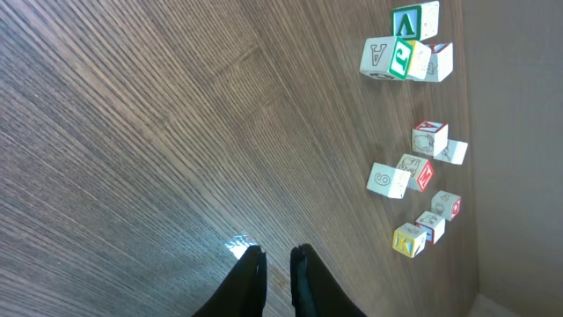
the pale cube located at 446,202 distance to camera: 42.0cm
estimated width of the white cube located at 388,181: 3.7cm
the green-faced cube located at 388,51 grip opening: 4.1cm
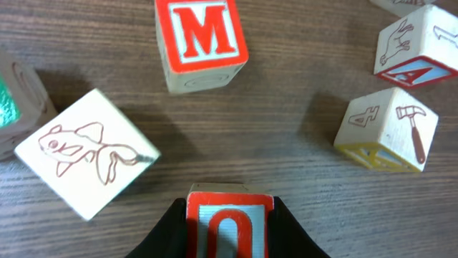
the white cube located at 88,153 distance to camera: 6.9cm
